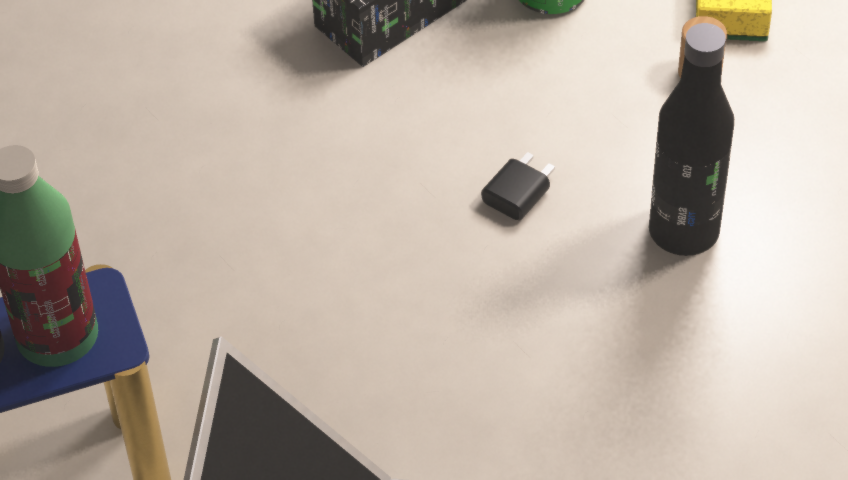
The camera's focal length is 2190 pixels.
For the surface at (575, 4) and the surface at (363, 473), whose distance to the camera is larger? Tell me briefly. The surface at (575, 4) is farther.
Could you tell me how far apart the bottle at (693, 150) and the surface at (149, 327) really are? Report lengths in metres. Tell me briefly. About 0.46 m.
Depth estimate for the charger at (517, 187), please. Report lengths in metres. Tell me briefly. Somewhere near 1.85 m.
Along the viewing direction, how far away is the bottle at (693, 150)? Report lengths in metres. Tell me briefly. It's about 1.72 m away.
